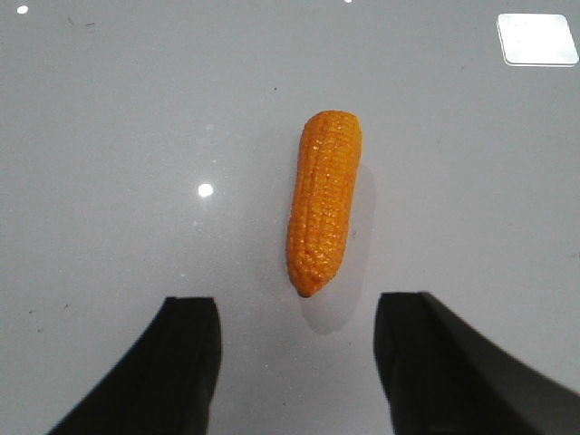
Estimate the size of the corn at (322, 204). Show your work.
Physical size ≈ 12.9 cm
Edges: (309, 295), (336, 110)
Apparent size = sqrt((336 - 309)^2 + (295 - 110)^2) = 187 px
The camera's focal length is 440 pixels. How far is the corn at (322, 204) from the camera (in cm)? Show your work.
Depth = focal length * physical size / apparent size = 440 * 12.9 / 187 = 30.4 cm
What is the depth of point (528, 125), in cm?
35.2
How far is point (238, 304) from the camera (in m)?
0.29
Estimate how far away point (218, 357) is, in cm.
11.0
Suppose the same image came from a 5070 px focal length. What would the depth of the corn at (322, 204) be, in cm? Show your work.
Depth = focal length * physical size / apparent size = 5070 * 12.9 / 187 = 349.7 cm
